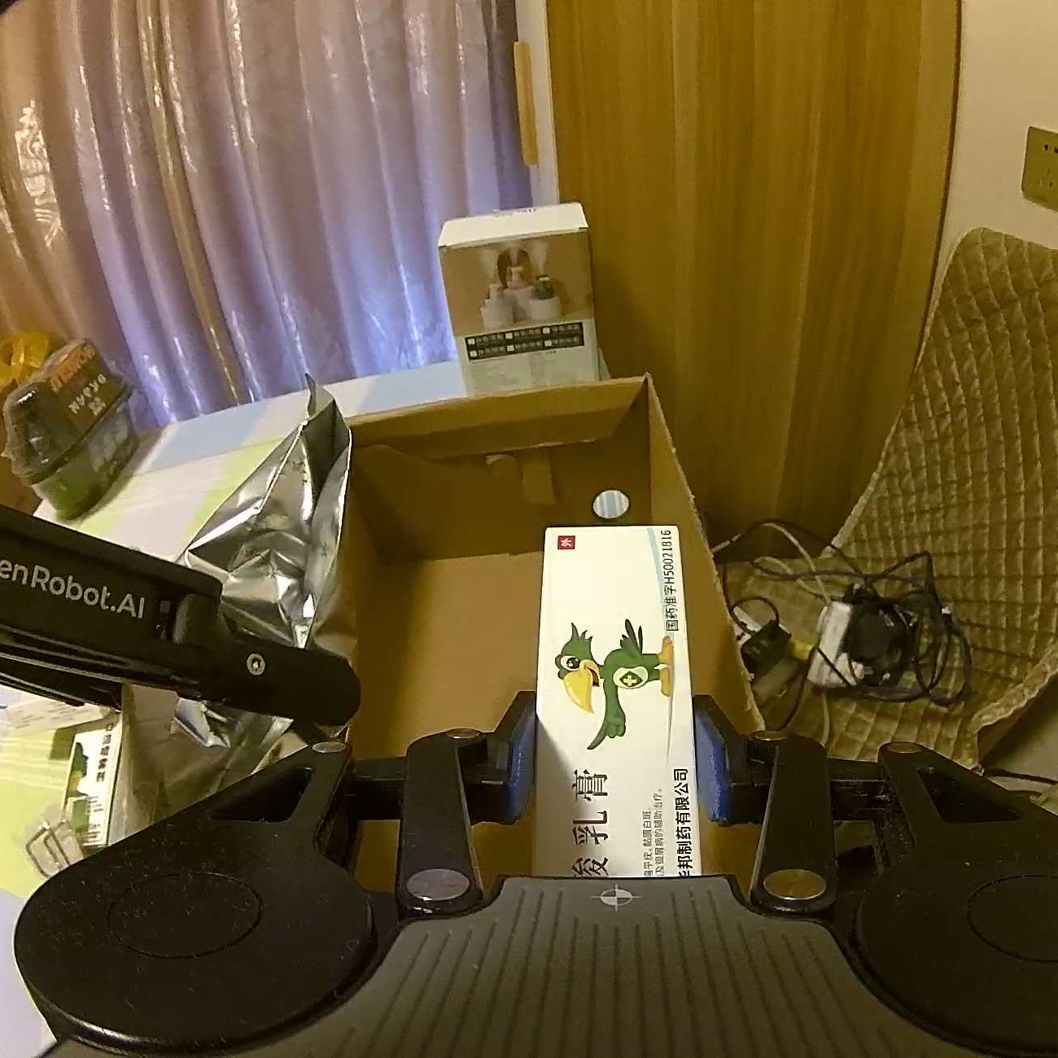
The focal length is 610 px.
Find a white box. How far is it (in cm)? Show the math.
Location: (614, 710)
Endpoints: (537, 701), (691, 701)
Span in pixels = 691 − 537 = 154 px
True span ≈ 3.4 cm
Depth = focal length × true span ÷ span in pixels = 610 × 3.4 ÷ 154 = 13.5 cm
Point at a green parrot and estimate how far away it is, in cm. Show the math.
Location: (627, 666)
Endpoints: (567, 693), (671, 650)
Span in pixels = √((671 − 567)² + (693 − 650)²) = 113 px
True span ≈ 2.6 cm
Depth = focal length × true span ÷ span in pixels = 610 × 2.6 ÷ 113 = 14.0 cm
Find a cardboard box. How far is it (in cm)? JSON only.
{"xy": [519, 291], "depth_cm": 49.6}
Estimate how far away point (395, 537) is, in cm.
42.4
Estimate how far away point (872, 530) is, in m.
0.829
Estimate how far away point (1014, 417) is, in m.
0.533
